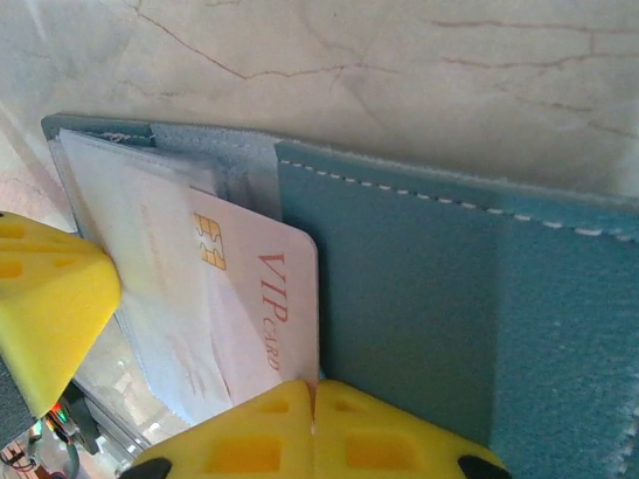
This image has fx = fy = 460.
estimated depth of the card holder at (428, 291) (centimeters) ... 6.8
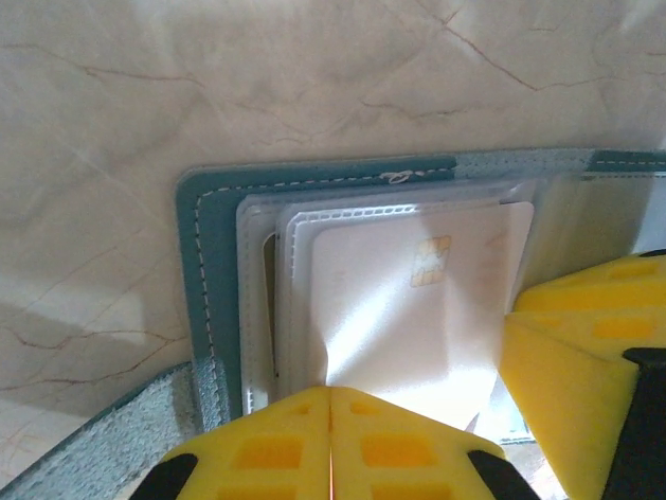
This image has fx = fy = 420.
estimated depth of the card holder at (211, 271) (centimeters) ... 7.6
